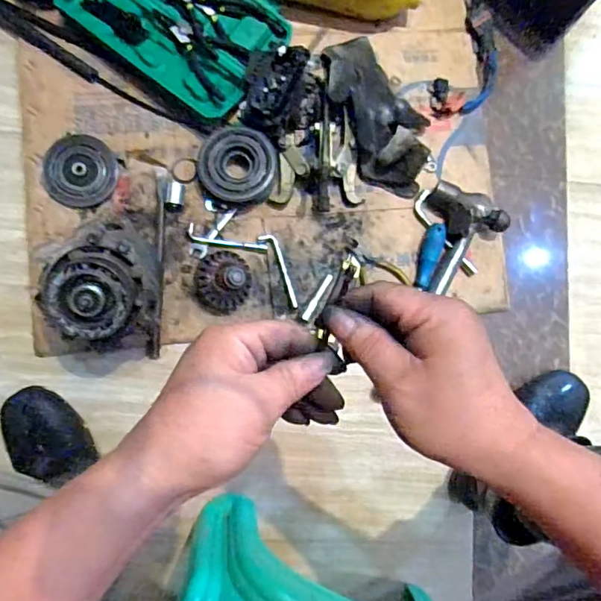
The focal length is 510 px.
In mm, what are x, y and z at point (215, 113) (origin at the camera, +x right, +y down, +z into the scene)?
(-124, -271, 738)

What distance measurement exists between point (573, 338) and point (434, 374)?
0.643 meters

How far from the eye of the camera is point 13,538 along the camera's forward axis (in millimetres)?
241

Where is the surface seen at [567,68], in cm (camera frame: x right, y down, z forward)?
(45.5, -39.5, 86.5)

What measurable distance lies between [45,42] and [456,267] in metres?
0.696

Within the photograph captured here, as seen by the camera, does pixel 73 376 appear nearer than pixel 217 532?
No

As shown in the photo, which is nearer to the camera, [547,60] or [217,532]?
[217,532]

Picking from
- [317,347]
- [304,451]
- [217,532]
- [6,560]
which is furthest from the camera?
[304,451]

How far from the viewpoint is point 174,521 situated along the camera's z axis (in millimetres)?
705

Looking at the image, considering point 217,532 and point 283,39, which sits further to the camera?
point 283,39

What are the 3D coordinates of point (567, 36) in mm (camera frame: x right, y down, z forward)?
(447, -442, 853)

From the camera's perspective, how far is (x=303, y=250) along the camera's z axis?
29.94 inches

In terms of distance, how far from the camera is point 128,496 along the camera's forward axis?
0.799 ft

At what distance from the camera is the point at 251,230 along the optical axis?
29.62 inches

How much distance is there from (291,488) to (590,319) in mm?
522

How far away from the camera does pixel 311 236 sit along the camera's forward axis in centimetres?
76.6

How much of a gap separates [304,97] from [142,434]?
643 millimetres

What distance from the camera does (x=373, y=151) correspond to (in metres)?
0.744

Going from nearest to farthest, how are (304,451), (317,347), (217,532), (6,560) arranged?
(6,560) → (317,347) → (217,532) → (304,451)

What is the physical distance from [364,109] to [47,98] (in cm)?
46.8

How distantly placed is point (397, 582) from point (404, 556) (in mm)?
39

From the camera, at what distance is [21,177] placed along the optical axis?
0.742m

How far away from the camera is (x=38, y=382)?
708 mm
